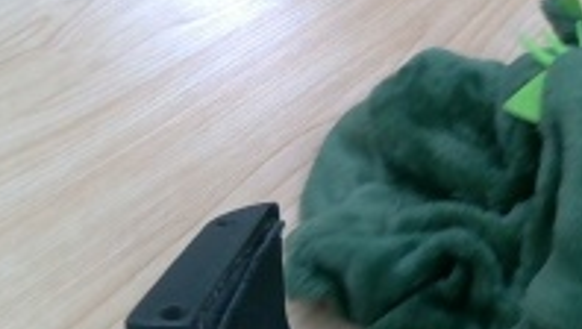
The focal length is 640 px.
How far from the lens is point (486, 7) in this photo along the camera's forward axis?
0.325 m

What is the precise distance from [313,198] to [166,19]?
144 millimetres

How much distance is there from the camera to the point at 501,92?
19.6 cm

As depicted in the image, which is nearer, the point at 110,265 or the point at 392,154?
the point at 392,154

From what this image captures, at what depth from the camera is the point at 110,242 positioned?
0.261 meters

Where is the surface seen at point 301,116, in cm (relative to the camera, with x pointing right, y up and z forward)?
(0.6, 2.1, 29.1)

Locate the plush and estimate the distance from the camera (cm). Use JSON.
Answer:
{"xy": [483, 301], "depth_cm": 17.9}

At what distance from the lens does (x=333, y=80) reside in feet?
0.992

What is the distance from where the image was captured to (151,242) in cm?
25.9

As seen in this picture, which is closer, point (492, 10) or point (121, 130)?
point (121, 130)

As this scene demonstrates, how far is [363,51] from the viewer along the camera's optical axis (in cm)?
31.2

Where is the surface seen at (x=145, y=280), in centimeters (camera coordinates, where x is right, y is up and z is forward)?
(-5.3, -4.4, 24.8)

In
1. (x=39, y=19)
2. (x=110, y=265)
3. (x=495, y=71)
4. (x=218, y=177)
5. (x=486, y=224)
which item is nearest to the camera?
(x=486, y=224)

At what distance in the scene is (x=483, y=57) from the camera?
30.3 centimetres

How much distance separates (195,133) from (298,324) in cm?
10.4

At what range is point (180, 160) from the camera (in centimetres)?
28.3

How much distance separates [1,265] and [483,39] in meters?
0.233

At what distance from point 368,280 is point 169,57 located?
0.170 metres
